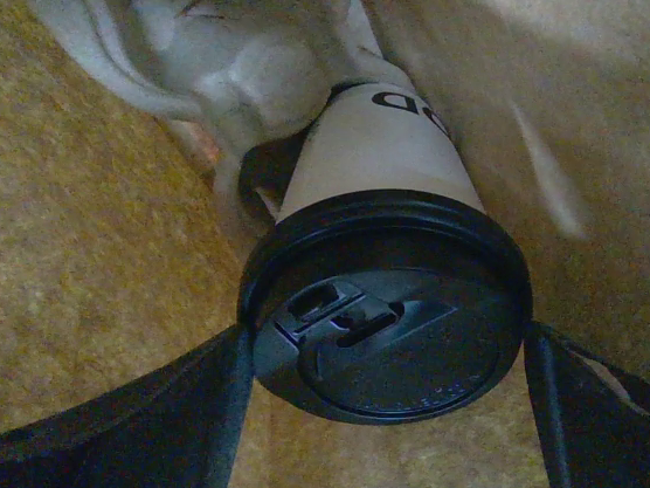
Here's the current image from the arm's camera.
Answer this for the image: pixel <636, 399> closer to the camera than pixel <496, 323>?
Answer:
Yep.
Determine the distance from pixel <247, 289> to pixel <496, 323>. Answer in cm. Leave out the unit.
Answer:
6.1
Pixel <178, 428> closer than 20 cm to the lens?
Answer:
Yep.
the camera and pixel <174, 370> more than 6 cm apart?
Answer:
Yep.
